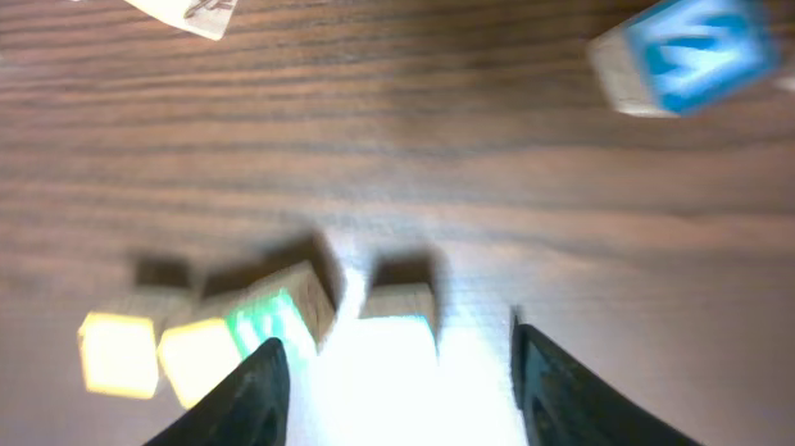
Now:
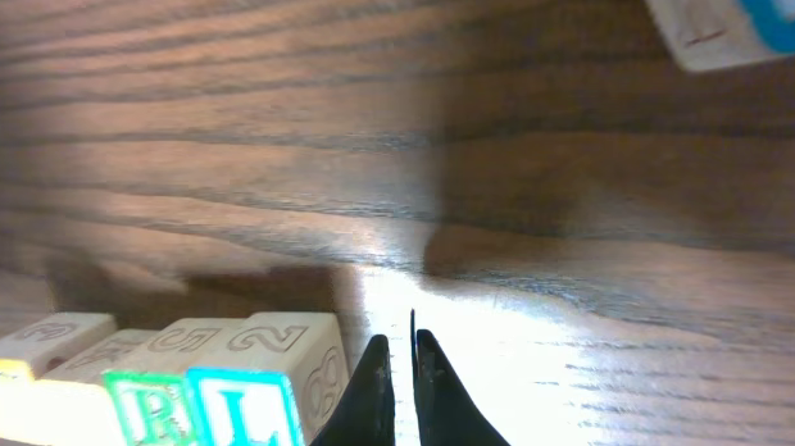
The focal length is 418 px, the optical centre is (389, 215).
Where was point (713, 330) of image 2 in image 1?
[640, 260]
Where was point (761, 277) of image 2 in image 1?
[663, 228]
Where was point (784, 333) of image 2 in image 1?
[675, 259]
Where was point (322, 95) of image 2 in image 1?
[403, 121]
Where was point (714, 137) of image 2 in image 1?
[638, 150]
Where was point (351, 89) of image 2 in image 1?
[425, 117]
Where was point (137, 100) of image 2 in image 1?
[253, 120]
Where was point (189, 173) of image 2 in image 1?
[293, 174]
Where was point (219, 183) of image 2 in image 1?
[318, 181]
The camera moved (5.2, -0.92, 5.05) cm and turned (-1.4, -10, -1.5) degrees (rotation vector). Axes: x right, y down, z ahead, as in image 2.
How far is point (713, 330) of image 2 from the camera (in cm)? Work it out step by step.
Same point in image 1: (640, 260)
Lens distortion: small
Without the rotation = (640, 260) rotated by (1.4, 10, 1.5) degrees = (750, 263)
Shift in y = 263 - 330 = -67 px
Pixels from centre = 263 - 215 = 48 px
Depth = (focal length * move down - pixels from centre * move ahead) / shift = (418 * (-0.92) - 48 * 5.05) / (-67) = (-384.56 - 242.4) / (-67) = -626.96 / (-67) = 9.4 cm
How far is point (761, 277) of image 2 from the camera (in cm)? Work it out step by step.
Same point in image 1: (663, 228)
Lens distortion: small
Without the rotation = (663, 228) rotated by (1.4, 10, 1.5) degrees = (781, 228)
Shift in y = 228 - 277 = -49 px
Pixels from centre = 228 - 215 = 13 px
Depth = (focal length * move down - pixels from centre * move ahead) / shift = (418 * (-0.92) - 13 * 5.05) / (-49) = (-384.56 - 65.65) / (-49) = -450.21 / (-49) = 9.2 cm
